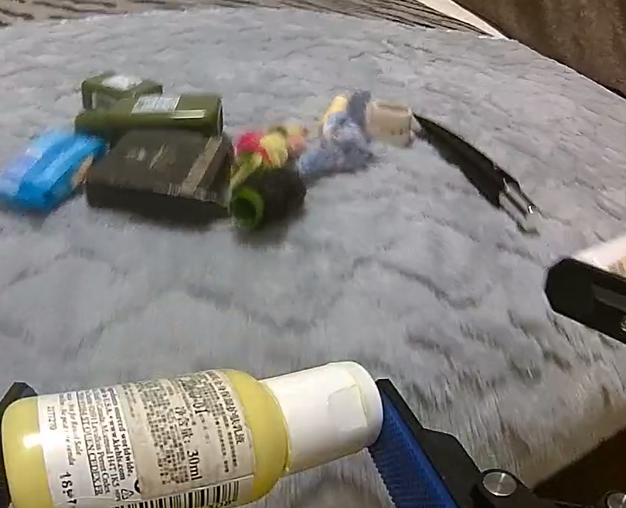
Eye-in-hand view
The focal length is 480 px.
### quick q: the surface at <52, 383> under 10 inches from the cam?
yes

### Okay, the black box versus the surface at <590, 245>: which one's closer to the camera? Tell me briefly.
It's the black box.

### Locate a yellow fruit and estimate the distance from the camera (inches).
The camera can't see the yellow fruit from here.

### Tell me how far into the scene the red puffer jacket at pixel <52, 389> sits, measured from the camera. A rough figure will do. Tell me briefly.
The camera can't see the red puffer jacket from here.

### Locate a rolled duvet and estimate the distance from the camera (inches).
I can't tell, because I don't see any rolled duvet.

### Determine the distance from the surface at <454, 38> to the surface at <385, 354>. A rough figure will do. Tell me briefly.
approx 31 inches

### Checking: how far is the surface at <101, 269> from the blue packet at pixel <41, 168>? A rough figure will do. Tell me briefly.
I get 3 inches.

